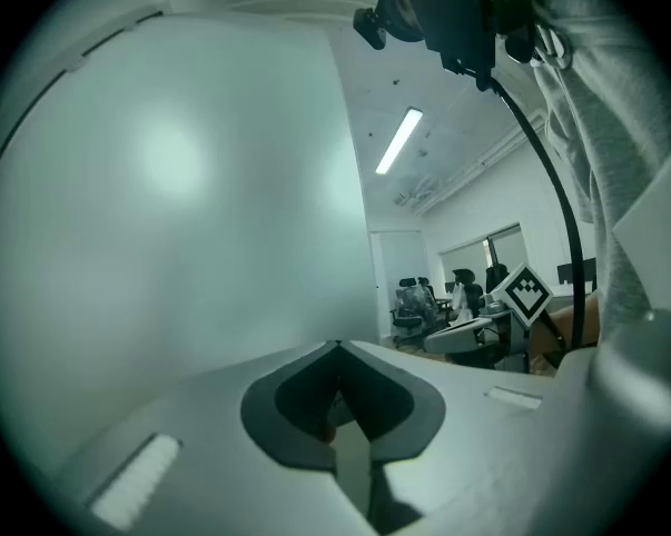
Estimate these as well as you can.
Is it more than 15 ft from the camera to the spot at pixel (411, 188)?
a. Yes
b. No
b
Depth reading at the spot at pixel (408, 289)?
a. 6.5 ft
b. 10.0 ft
b
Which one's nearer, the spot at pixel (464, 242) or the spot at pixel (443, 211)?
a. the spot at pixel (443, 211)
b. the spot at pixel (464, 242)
b
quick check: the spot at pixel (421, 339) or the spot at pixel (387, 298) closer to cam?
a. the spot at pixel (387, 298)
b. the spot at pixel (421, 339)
b
